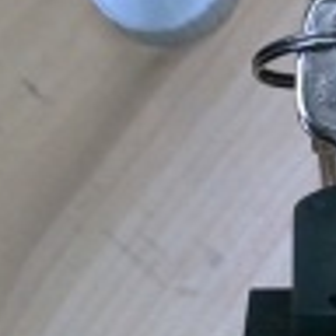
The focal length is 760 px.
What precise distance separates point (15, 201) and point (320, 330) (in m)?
0.246

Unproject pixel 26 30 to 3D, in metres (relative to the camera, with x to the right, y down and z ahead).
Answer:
(-0.055, -0.055, 0.322)

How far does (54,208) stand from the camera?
30.6cm

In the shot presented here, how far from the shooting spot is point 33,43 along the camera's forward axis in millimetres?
320

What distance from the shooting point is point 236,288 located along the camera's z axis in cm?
27.8

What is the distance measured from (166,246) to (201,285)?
2.0 centimetres

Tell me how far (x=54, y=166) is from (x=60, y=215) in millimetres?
20

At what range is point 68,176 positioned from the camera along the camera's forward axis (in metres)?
0.306

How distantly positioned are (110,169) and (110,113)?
2.2cm

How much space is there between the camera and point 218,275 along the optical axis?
28.1cm

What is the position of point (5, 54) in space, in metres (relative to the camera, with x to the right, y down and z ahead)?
(-0.063, -0.045, 0.323)

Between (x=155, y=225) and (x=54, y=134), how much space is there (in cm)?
5.5

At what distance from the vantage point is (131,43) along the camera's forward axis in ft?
1.007

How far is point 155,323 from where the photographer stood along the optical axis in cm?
28.5

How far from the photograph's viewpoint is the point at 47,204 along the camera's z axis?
0.307 metres

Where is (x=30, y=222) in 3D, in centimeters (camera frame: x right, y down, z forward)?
(-5.2, 2.1, 30.8)

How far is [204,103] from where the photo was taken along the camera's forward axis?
0.964ft
